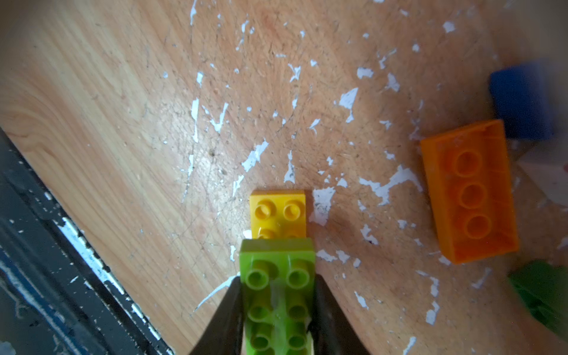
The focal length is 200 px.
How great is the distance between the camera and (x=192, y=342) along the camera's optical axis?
144 mm

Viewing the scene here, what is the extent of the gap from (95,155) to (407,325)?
0.224 m

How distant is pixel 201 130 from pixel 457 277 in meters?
0.175

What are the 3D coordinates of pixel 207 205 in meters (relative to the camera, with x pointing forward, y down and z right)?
(0.125, 0.019, -0.044)

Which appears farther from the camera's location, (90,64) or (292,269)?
(90,64)

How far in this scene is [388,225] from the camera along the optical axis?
0.119 m

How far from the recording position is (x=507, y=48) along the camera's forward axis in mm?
98

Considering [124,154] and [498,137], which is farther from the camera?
[124,154]

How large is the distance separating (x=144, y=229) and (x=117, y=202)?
0.023 metres

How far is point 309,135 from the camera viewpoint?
0.371 feet

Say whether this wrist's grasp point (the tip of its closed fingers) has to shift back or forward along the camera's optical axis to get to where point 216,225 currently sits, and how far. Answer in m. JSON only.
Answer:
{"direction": "forward", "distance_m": 0.032}

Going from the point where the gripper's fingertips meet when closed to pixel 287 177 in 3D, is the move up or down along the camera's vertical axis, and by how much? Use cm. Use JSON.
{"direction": "up", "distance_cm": 4.8}

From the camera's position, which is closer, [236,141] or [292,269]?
[292,269]

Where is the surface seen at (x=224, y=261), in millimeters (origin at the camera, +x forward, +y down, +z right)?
(131, 54, -35)

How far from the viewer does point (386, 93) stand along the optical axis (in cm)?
10.6

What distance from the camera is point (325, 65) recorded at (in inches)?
4.19

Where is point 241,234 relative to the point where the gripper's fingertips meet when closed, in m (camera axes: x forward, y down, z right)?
(0.031, -0.014, -0.024)

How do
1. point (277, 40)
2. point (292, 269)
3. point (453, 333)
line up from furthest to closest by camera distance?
point (453, 333) > point (277, 40) > point (292, 269)

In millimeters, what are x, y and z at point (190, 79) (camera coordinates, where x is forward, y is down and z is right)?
(113, -49, -49)

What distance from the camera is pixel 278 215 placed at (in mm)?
109

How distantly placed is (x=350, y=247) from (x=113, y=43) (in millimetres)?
178

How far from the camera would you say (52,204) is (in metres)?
0.136

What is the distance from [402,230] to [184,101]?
14.7 cm

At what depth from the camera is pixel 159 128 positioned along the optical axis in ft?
0.390

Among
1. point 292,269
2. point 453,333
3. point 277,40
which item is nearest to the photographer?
point 292,269

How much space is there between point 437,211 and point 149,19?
0.604 feet

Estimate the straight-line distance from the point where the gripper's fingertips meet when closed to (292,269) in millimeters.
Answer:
22
